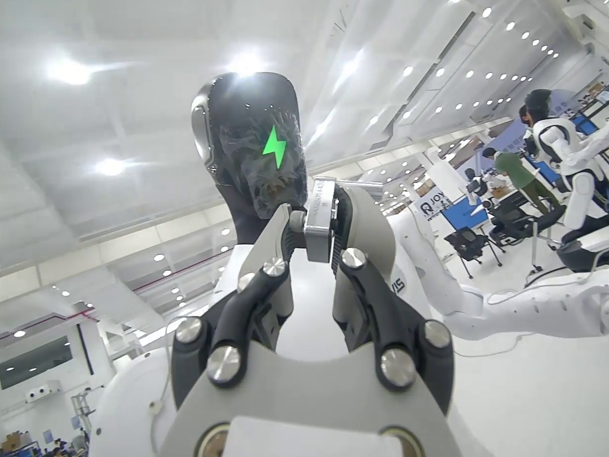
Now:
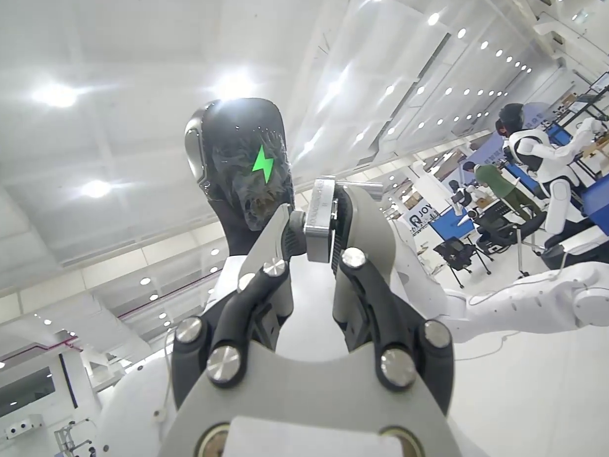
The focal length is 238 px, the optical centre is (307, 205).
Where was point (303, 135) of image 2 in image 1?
[315, 117]
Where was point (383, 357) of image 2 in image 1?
on the gripper
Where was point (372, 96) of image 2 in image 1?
[389, 77]
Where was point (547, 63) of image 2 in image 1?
[575, 48]
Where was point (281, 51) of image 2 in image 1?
[294, 27]
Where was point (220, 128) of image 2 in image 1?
[229, 106]
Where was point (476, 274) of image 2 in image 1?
[487, 265]
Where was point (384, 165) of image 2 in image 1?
[397, 151]
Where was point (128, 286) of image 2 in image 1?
[143, 262]
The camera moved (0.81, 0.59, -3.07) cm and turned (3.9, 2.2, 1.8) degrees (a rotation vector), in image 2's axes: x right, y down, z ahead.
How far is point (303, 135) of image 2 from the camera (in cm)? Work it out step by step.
In image 1: (315, 117)
Lens distortion: small
Corrected for the turn = (315, 117) rotated by (-3.9, -2.2, -1.8) degrees = (303, 135)
Disparity in x = 303 - 303 = 0 px, too small to triangulate
Depth ≈ 437.1 cm
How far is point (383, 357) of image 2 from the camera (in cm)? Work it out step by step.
In image 1: it moves with the camera, so can't triangulate
Depth ≈ 5.8 cm
